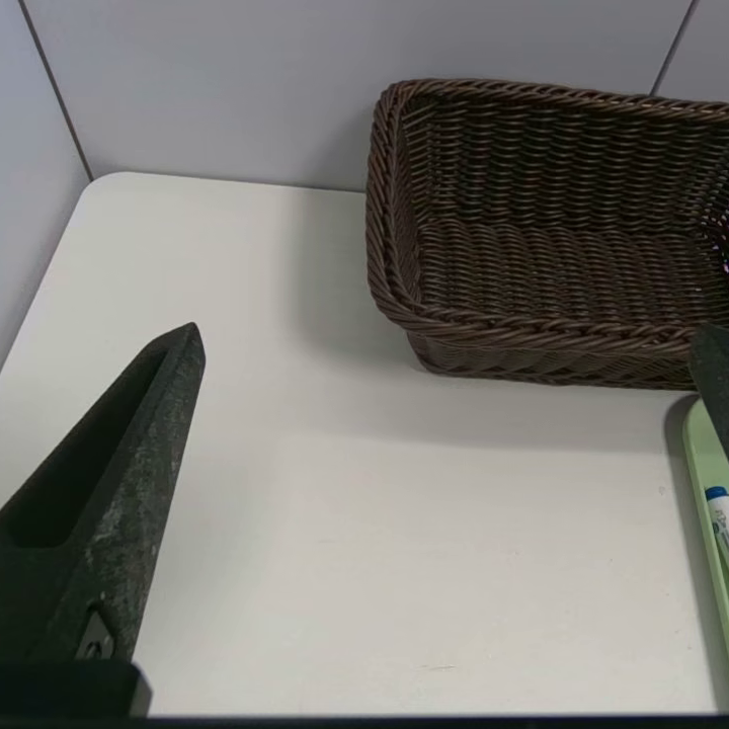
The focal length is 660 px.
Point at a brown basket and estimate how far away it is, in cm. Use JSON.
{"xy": [593, 221], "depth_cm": 49.0}
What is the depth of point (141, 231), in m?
0.48
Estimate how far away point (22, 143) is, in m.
0.42
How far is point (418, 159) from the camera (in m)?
0.44
